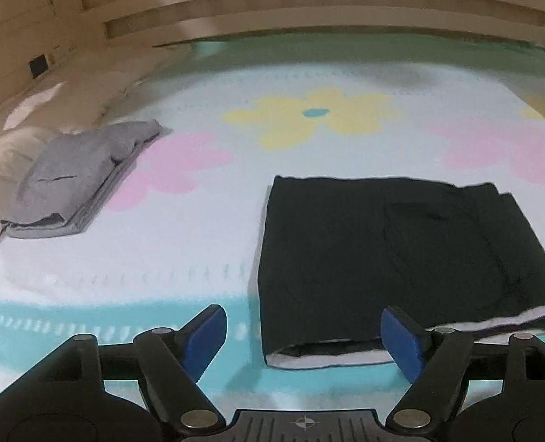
Pixel (184, 114) appears at a camera distance of 73.5 cm.
In this image, the depth of the bed at (164, 246) is roughly 42.5 cm.
The distance separating pixel (16, 146) and the black pants at (401, 256) is roughly 72.3 cm.
Looking through the camera, the gray garment at (77, 179) is about 52.0 cm away.
